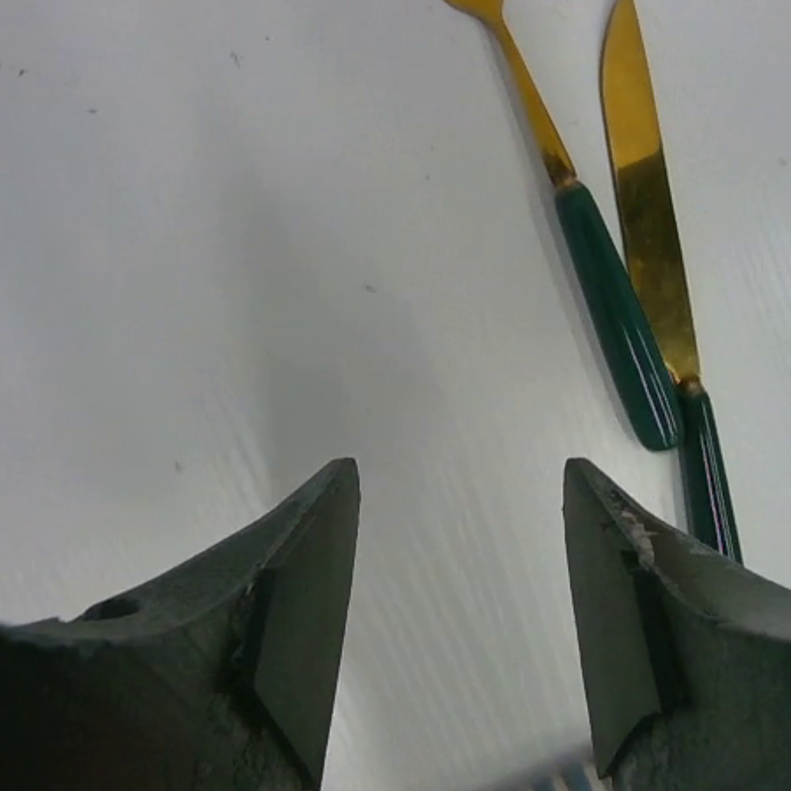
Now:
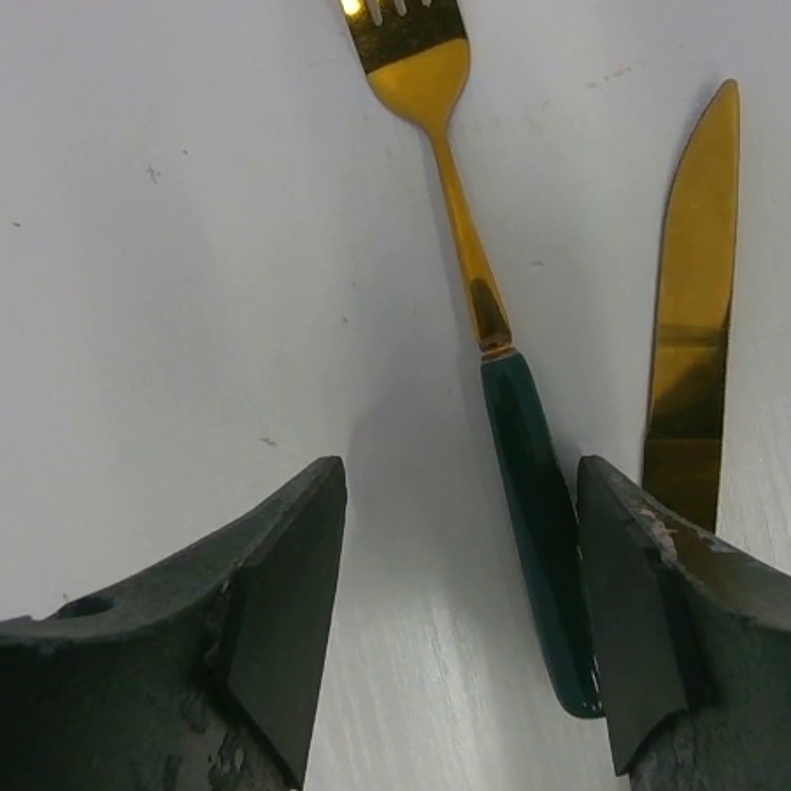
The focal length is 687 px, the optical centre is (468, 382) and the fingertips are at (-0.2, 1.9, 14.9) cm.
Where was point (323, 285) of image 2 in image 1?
[409, 148]
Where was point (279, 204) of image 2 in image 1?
[364, 84]
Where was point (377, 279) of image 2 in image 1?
[458, 139]
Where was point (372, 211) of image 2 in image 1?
[446, 85]
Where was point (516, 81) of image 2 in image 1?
out of view
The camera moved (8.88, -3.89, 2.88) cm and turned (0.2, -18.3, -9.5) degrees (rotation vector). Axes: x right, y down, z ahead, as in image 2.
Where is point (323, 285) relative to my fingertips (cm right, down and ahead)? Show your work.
Match in image 1: (409, 148)
Lens distortion: small
With the camera's turn undone = (409, 148) rotated by (-0.2, 18.3, 9.5) degrees = (672, 155)
Disparity in x = 672 - 323 = 349 px
Pixels from centre = 672 - 468 = 204 px
Depth = (focal length * move right - pixels from centre * move ahead) / disparity = (687 * 8.88 - 204 * 2.88) / 349 = (6100.56 - 587.52) / 349 = 5513.04 / 349 = 15.8 cm
Right of the camera = (x - centre x) * depth / focal length = (323 - 468) * 15.8 / 687 = -3.3 cm
Down from the camera = (y - centre y) * depth / focal length = (285 - 382) * 15.8 / 687 = -2.2 cm
Offset = (right, down, depth) - fingertips = (-3.3, -2.2, 15.8) - (-0.2, 1.9, 14.9) = (-3.1, -4.1, 0.9) cm
Between the fingers? no
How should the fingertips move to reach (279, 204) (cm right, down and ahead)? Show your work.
Match in image 1: (364, 84)
Lens distortion: small
With the camera's turn undone = (364, 84) rotated by (-0.2, 18.3, 9.5) degrees = (636, 88)
Disparity in x = 636 - 279 = 357 px
Pixels from centre = 636 - 468 = 168 px
Depth = (focal length * move right - pixels from centre * move ahead) / disparity = (687 * 8.88 - 168 * 2.88) / 357 = (6100.56 - 483.84) / 357 = 5616.72 / 357 = 15.7 cm
Right of the camera = (x - centre x) * depth / focal length = (279 - 468) * 15.7 / 687 = -4.3 cm
Down from the camera = (y - centre y) * depth / focal length = (204 - 382) * 15.7 / 687 = -4.1 cm
Offset = (right, down, depth) - fingertips = (-4.3, -4.1, 15.7) - (-0.2, 1.9, 14.9) = (-4.1, -6.0, 0.8) cm
Between the fingers? no
